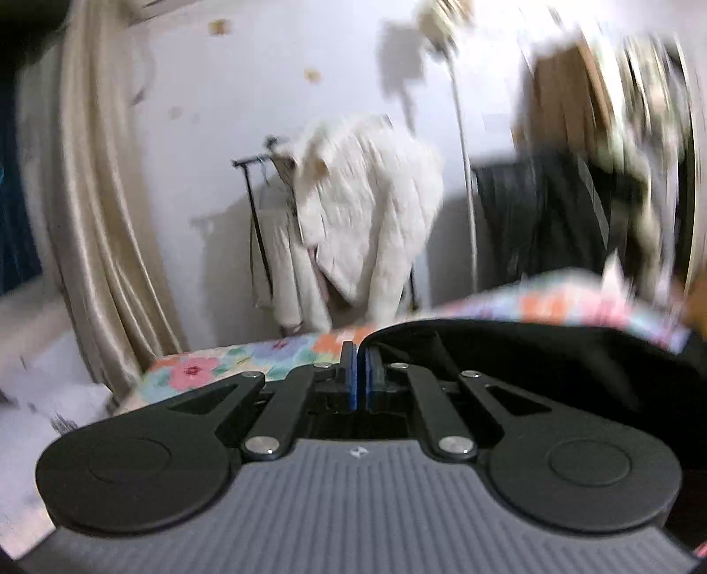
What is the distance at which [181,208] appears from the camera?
139.4 centimetres

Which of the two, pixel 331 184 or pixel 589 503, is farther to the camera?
pixel 331 184

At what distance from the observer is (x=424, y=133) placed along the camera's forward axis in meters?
1.357

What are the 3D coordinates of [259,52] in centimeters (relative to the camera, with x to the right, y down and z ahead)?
(-44.3, -104.6, 119.4)

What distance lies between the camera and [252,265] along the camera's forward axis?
1.289 meters

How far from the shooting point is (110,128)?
0.986 metres

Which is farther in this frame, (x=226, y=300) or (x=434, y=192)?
(x=226, y=300)

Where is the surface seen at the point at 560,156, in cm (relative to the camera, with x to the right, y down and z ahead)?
(83.5, -51.2, 109.7)

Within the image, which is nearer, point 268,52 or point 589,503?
point 589,503

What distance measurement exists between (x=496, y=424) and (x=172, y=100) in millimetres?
1727

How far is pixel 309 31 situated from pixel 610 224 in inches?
63.16

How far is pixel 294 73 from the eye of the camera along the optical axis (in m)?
1.243

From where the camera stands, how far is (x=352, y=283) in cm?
110.4

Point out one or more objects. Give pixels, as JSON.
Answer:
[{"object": "black garment", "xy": [530, 357]}]

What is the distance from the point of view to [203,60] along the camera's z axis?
3.866ft

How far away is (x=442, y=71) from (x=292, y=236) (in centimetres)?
102.9

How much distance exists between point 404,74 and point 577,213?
94.8 cm

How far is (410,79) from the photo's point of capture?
4.168 ft
